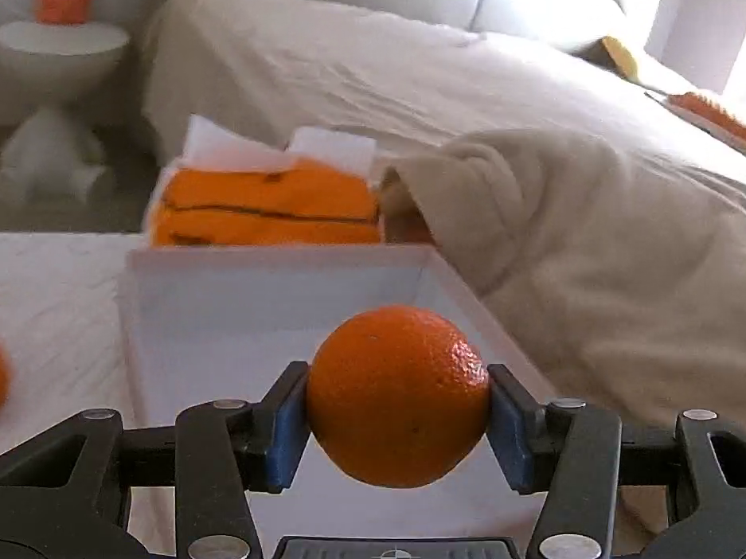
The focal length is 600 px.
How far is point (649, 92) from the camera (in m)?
1.795
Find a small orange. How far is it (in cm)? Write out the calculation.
Position in the image: (398, 385)
Edges: (306, 396), (488, 396)
Size in pixels = 488 - 306 = 182 px
Real size ≈ 3.9 cm
Depth = focal length · real size / size in pixels = 600 · 3.9 / 182 = 12.9 cm
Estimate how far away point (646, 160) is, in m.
0.394
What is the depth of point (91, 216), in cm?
127.9
